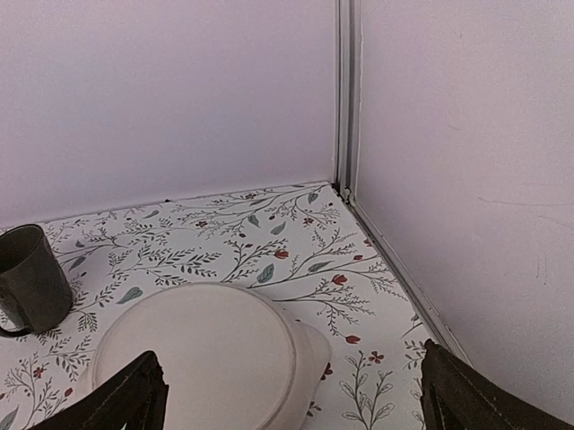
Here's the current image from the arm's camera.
To be level with the round white lid-like dish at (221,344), the gripper must still advance 8.7cm.
Lining my fingers up with the round white lid-like dish takes a sideways move of 5.0cm left.
